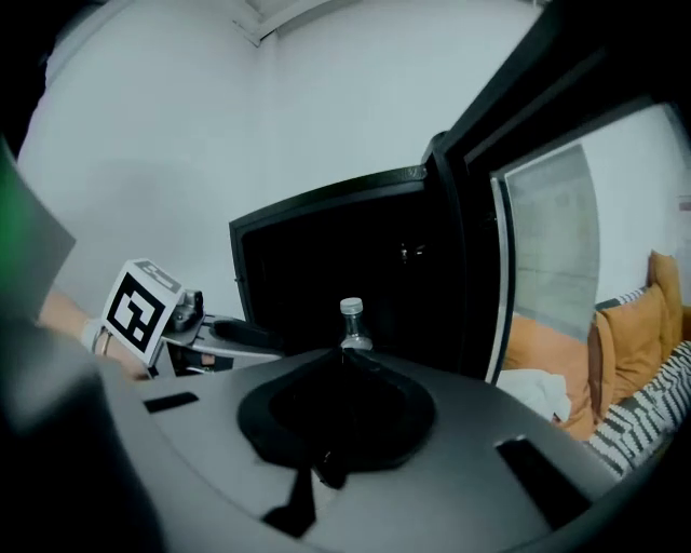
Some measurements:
The distance between the camera and the spot at pixel x=470, y=158 comes out to 9.3 cm.
The range from the camera to the spot at pixel x=423, y=162 is 16.0 cm.
Checking the spot at pixel x=214, y=368 against the spot at pixel x=289, y=159, the farther from the camera turns out to be the spot at pixel x=289, y=159.
